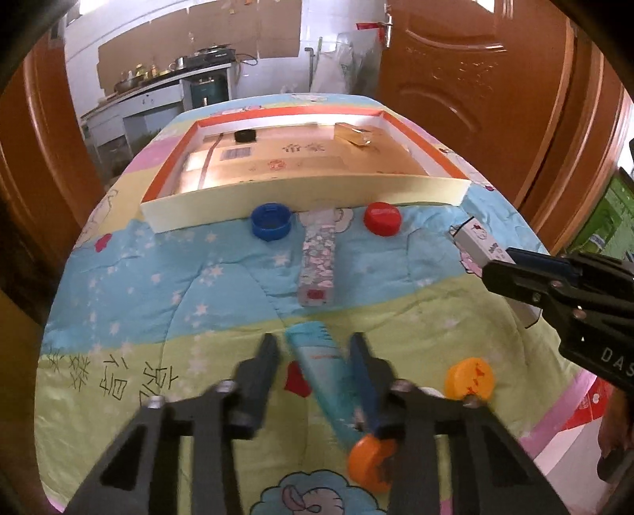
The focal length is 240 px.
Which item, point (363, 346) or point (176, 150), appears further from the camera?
point (176, 150)

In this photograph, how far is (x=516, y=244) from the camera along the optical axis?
0.189 m

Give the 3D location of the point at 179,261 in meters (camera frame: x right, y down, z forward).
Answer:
(-0.099, -0.011, 0.158)

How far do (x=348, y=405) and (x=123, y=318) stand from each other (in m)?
0.152

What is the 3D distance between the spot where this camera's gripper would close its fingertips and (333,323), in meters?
0.014

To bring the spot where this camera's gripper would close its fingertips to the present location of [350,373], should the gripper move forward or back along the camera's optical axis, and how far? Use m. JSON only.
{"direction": "back", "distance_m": 0.020}

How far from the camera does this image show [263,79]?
1444mm

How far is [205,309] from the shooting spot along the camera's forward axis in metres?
0.137

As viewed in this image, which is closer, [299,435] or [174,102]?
[299,435]

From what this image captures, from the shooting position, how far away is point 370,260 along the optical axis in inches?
6.44

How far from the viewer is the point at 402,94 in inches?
27.94

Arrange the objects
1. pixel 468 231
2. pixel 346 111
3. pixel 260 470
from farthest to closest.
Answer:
pixel 346 111, pixel 468 231, pixel 260 470

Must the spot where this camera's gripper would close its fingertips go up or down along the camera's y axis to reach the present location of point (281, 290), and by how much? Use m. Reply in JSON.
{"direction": "up", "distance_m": 0.026}

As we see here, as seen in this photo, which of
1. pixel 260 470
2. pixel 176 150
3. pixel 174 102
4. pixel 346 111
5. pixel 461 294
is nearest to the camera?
pixel 260 470

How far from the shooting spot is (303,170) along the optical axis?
0.228 metres

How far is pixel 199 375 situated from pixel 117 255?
13.7 centimetres

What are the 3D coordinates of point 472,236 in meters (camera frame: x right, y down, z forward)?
(0.093, -0.024, 0.121)

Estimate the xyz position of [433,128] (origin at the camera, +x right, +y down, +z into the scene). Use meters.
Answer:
(0.396, -0.496, 0.634)

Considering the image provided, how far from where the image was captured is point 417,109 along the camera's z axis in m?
0.667

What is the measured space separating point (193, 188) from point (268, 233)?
0.113 metres

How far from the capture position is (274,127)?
0.312 m

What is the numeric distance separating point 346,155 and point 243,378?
253 mm

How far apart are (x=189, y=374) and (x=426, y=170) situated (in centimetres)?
30.6

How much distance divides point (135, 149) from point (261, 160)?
189.5cm

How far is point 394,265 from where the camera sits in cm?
16.2

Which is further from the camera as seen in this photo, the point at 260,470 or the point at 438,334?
the point at 438,334

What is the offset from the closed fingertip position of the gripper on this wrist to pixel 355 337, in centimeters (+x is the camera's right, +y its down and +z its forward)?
(1.9, -0.6, -2.1)
